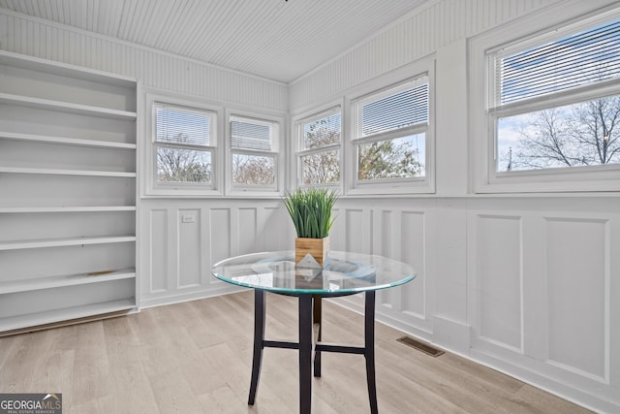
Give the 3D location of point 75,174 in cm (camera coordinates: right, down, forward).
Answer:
(-211, -30, 280)

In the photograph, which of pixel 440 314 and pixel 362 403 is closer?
pixel 362 403

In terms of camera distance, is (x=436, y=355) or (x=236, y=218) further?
(x=236, y=218)

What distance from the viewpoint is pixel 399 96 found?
2953mm

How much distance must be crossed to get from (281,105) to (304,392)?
3.73 metres

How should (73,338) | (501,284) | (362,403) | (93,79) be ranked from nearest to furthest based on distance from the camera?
(362,403) < (501,284) < (73,338) < (93,79)

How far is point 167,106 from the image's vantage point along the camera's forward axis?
3547 millimetres

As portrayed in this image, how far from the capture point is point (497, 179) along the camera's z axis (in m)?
2.23

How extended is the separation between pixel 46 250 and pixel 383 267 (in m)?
3.13

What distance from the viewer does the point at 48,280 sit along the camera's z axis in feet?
9.21

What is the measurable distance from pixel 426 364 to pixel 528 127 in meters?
1.77

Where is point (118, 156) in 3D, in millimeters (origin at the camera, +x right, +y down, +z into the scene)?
(-1996, -526, 3252)

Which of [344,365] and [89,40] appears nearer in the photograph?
[344,365]

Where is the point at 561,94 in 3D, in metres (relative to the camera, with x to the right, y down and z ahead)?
(1.55, -0.69, 1.92)

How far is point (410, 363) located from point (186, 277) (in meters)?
2.58

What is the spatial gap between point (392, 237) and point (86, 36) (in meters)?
3.53

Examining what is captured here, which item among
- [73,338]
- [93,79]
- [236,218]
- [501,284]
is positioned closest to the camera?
[501,284]

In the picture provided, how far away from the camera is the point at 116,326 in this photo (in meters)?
2.84

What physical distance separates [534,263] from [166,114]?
3726 mm

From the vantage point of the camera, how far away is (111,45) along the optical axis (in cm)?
317

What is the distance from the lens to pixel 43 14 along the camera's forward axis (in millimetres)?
2758

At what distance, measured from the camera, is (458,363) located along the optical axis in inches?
86.9

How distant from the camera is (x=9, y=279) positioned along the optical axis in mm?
2779
